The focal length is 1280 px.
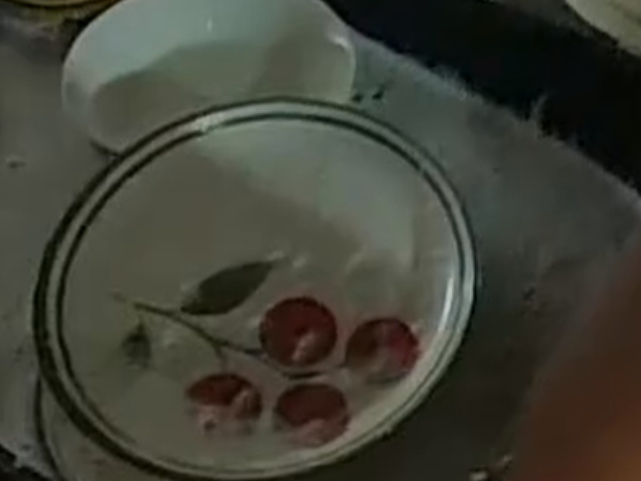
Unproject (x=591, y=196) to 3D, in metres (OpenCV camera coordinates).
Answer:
(0.143, -0.023, 0.675)

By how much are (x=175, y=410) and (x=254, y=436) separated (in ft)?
0.133

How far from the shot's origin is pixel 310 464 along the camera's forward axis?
57.2 cm

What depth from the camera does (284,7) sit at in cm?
78.8

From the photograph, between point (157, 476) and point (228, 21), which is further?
point (228, 21)

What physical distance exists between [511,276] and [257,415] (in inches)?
5.74

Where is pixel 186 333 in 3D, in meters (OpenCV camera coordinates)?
(-0.067, 0.046, 0.634)

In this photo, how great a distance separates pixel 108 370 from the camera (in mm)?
622

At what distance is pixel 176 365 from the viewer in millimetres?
623

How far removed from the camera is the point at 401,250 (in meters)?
0.646

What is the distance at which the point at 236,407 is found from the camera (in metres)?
0.605

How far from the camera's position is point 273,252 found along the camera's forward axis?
650 millimetres

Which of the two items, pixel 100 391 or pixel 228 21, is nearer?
pixel 100 391

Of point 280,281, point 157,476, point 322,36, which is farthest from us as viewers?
point 322,36

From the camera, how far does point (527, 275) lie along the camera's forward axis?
25.27 inches

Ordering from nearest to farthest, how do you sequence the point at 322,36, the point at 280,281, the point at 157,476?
the point at 157,476
the point at 280,281
the point at 322,36

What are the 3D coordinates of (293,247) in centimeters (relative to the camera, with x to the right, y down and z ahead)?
(-1.4, 0.4, 65.0)

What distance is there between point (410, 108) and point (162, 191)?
0.157 m

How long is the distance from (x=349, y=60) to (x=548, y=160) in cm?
12.8

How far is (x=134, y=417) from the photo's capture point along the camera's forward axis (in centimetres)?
60.2

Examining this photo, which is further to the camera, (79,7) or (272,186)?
(79,7)

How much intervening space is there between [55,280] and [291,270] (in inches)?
4.72
